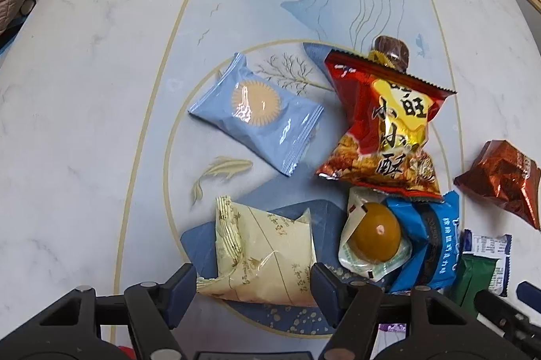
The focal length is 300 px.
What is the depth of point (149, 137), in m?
0.208
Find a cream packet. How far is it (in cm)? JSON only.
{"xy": [358, 195], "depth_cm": 20.5}
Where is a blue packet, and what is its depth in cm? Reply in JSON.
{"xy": [268, 118], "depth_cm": 20.6}
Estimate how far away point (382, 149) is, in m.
0.168
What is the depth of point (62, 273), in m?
0.186
